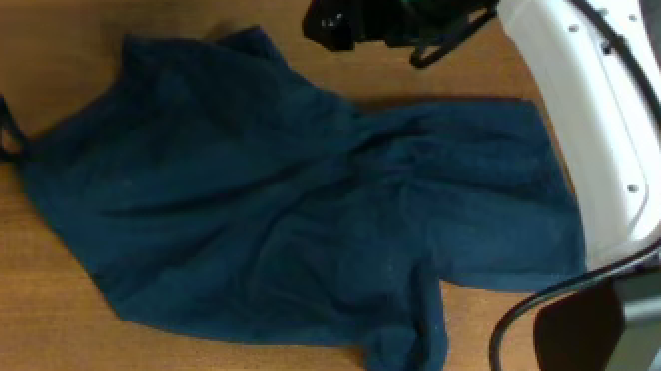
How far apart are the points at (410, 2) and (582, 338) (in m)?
0.28
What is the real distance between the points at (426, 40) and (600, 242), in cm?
25.7
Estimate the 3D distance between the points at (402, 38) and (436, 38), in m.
0.04
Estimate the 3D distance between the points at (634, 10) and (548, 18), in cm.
4.7
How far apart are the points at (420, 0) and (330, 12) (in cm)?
7.1
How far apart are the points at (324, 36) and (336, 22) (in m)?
0.03
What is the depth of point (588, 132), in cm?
49.3
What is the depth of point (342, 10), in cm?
69.0
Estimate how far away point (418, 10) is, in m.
0.66
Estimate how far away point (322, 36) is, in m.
0.72
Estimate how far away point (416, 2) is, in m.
0.66
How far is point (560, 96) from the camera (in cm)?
51.5
